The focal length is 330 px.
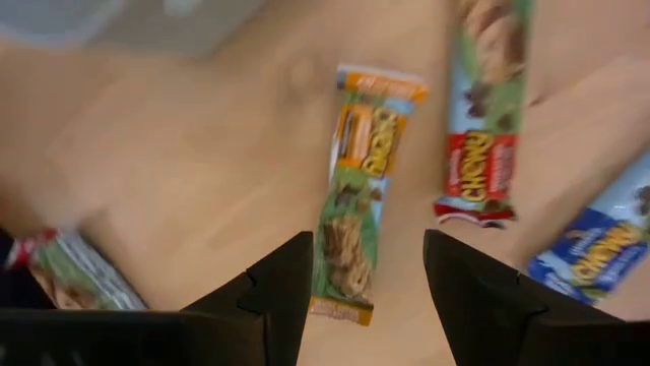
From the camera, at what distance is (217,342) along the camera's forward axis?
4.2 cm

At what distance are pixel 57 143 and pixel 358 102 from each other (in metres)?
0.179

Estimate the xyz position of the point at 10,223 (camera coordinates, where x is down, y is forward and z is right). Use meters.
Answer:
(0.023, 0.206, -0.201)

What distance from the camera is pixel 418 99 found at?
0.563 feet

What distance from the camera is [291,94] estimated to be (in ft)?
0.579

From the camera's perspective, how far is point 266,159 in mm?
185

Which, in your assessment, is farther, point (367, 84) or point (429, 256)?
point (367, 84)

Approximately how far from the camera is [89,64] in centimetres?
18.2

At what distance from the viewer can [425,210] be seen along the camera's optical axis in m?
0.185

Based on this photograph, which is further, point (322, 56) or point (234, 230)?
point (234, 230)

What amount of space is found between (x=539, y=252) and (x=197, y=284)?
0.204 meters

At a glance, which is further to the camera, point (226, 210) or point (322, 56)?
point (226, 210)

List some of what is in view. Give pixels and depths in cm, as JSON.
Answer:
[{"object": "blue bar", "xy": [600, 249], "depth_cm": 16.3}, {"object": "red-green bar", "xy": [488, 132], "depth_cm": 15.4}, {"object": "green-and-orange bar", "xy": [362, 193], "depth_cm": 17.1}]

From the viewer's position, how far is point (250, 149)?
185 mm

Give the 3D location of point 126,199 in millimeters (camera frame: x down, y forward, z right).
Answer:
(8, 197, -121)

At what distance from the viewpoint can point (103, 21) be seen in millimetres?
176

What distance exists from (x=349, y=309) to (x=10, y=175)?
0.726ft

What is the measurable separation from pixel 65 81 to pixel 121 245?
0.329 feet
